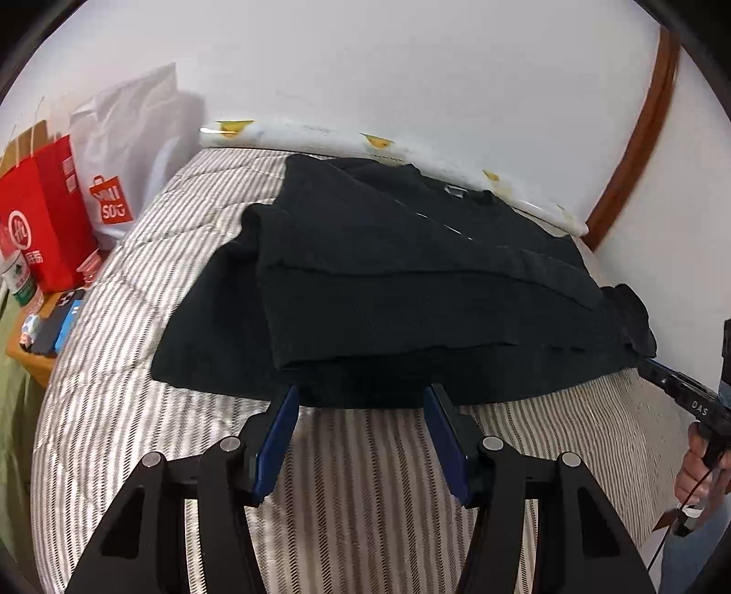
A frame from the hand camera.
I'm trying to tell which is farther from the camera, the surface at column 310, row 416 or the surface at column 383, row 196.
Answer:
The surface at column 383, row 196
does the surface at column 179, row 180 sit closer to the lens than the surface at column 381, row 487 does
Answer yes or no.
Answer:
No
What is the direct line distance between the surface at column 383, row 196 and the surface at column 219, row 105 in inches?
Answer:
14.3 inches
From this vantage point, how far off is the surface at column 200, row 363 in inches?
Answer:
5.6 inches
Is the surface at column 314, row 441 nearer to the point the photo was taken from than the surface at column 219, row 105? Answer yes or no.
Answer:
Yes
